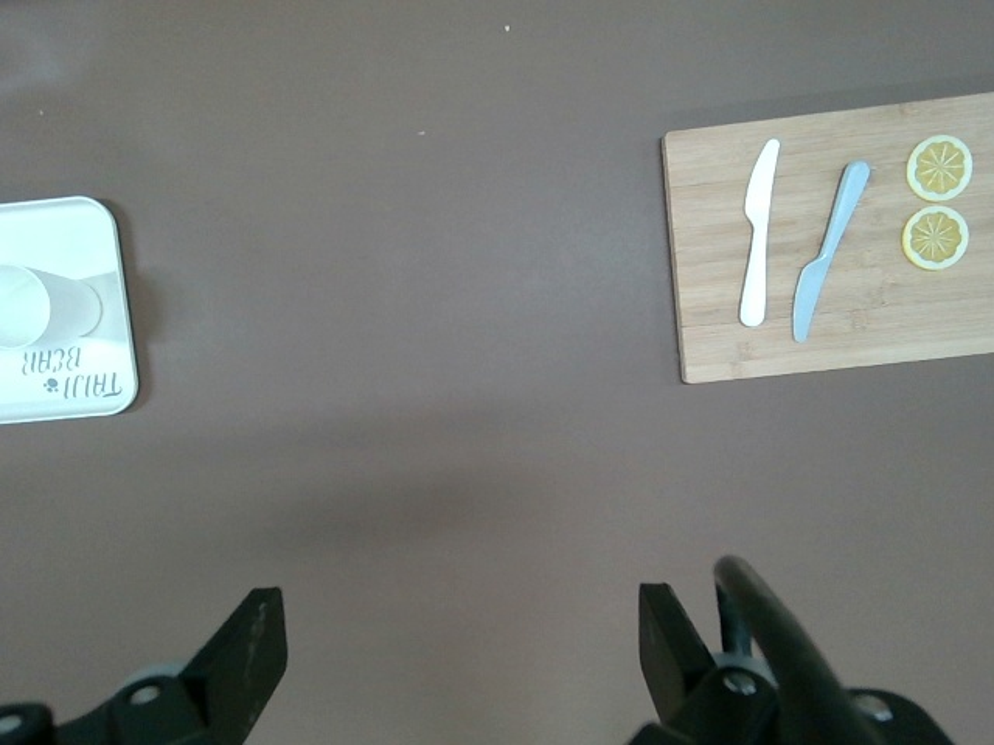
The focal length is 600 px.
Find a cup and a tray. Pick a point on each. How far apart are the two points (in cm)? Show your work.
Cup: at (33, 304), depth: about 57.1 cm
Tray: at (87, 379), depth: about 61.3 cm
Gap across the image: about 7.5 cm
Depth gap = 61.3 - 57.1 = 4.2 cm
Straight-line distance = sqrt(gap across the image^2 + depth gap^2) = sqrt(7.5^2 + 4.2^2) = 8.6 cm
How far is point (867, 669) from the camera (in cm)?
60.3
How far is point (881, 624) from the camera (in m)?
0.599
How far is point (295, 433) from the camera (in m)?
0.611
